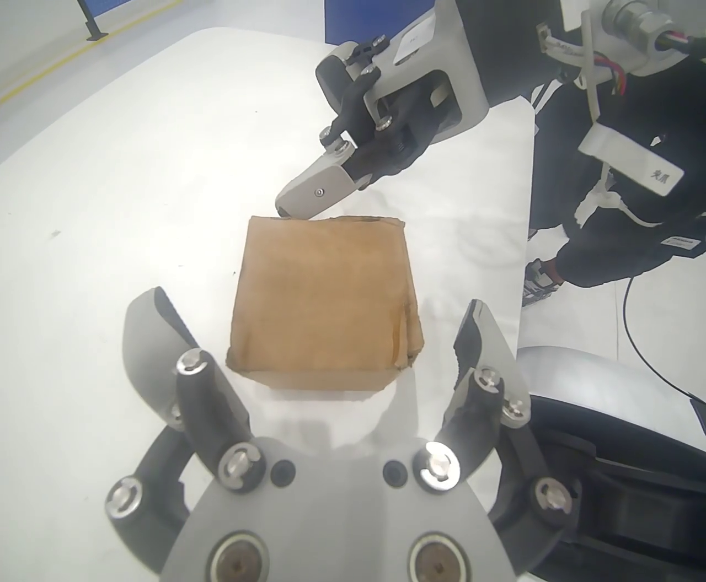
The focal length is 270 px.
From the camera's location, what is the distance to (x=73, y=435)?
6.39 inches

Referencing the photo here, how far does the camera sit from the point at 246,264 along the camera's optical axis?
0.129 meters

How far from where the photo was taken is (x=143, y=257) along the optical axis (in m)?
0.226

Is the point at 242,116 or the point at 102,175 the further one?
the point at 242,116

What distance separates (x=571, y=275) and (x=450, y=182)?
81.4 cm

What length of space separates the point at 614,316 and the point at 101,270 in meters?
1.479

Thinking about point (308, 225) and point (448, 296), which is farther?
point (448, 296)

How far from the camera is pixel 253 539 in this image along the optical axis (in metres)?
0.047

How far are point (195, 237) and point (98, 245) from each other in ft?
0.299

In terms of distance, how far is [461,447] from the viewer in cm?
6.6

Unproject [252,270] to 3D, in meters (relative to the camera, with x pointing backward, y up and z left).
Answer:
(-0.127, 0.010, 0.043)

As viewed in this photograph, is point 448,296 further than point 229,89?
No

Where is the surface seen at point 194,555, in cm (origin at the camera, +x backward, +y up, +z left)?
(-4.4, -4.9, 2.7)

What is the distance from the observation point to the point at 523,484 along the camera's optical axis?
6.6 cm

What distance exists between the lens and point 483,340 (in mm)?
99

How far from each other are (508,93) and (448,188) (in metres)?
0.165

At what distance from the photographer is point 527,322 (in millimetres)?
969

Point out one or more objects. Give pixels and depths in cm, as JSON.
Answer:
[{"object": "table", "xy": [138, 165], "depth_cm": 27.9}]
